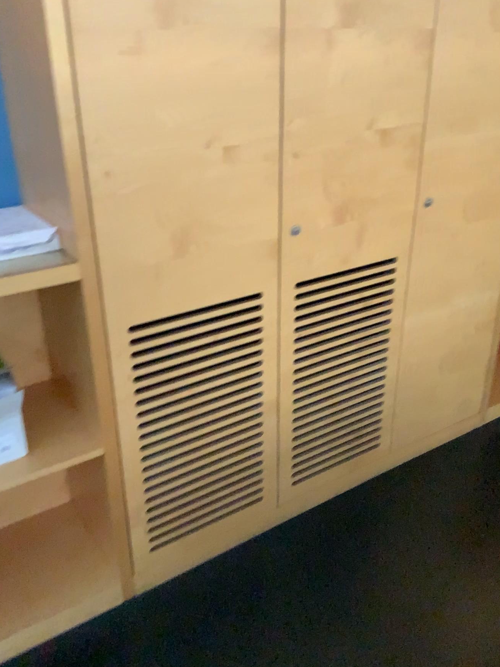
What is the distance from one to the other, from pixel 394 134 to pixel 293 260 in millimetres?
479

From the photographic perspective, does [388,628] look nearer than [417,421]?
Yes

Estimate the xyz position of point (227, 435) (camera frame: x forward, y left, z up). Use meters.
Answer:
(1.89, 0.07, -0.31)

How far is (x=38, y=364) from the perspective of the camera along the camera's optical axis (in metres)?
1.91

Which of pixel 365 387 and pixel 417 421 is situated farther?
pixel 417 421

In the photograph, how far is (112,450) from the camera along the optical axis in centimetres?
169

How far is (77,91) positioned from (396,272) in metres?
1.17

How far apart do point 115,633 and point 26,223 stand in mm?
1161

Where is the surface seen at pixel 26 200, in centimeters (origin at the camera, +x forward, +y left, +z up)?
(171, 63, 37)

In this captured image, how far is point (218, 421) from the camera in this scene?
1.84 metres

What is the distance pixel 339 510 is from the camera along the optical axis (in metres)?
2.20

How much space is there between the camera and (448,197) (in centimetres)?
204

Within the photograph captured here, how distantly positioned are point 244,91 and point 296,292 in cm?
60

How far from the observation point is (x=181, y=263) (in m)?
1.57

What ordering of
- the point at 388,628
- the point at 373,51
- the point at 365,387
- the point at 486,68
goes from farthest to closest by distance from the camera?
the point at 365,387, the point at 486,68, the point at 388,628, the point at 373,51

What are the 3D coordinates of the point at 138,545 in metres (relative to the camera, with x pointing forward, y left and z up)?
(1.83, 0.33, -0.63)

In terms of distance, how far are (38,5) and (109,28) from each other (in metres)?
0.17

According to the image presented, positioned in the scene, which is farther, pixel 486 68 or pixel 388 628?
pixel 486 68

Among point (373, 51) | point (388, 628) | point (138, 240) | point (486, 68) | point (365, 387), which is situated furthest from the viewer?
point (365, 387)

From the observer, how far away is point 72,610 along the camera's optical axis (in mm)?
1761

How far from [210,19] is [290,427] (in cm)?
123

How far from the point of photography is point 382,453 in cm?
236

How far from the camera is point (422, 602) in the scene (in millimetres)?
1843
